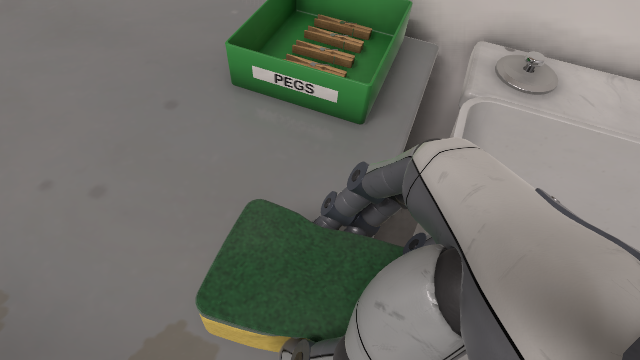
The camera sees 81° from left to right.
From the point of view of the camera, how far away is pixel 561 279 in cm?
7.0

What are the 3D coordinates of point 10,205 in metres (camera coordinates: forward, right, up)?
(0.299, -0.245, -0.020)

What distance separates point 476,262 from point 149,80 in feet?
1.316

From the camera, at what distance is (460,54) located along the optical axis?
1.628ft

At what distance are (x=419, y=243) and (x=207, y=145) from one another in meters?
0.235

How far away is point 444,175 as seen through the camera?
0.114m

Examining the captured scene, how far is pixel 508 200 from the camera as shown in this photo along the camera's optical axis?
0.095m

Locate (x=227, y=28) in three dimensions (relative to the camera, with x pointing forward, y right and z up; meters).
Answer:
(0.467, -0.115, 0.188)

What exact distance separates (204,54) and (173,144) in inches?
5.52

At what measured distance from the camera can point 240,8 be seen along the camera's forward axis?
0.498 meters

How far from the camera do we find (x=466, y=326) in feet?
0.269

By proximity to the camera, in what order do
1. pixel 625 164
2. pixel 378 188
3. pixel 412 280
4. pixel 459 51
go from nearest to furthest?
pixel 412 280 → pixel 378 188 → pixel 625 164 → pixel 459 51

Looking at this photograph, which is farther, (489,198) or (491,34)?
(491,34)

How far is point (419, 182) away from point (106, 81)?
0.387m

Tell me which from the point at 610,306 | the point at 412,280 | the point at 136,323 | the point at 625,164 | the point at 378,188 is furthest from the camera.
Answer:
the point at 625,164

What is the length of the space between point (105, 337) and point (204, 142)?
0.176 m

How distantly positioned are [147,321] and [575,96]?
0.461 m

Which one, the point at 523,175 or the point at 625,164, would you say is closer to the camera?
the point at 625,164

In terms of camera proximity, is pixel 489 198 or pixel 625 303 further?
pixel 489 198

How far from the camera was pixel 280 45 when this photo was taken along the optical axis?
1.465 feet

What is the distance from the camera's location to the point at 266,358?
0.793 ft

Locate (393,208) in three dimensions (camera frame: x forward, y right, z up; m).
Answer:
(0.194, 0.038, -0.015)

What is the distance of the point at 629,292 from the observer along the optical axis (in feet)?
0.214
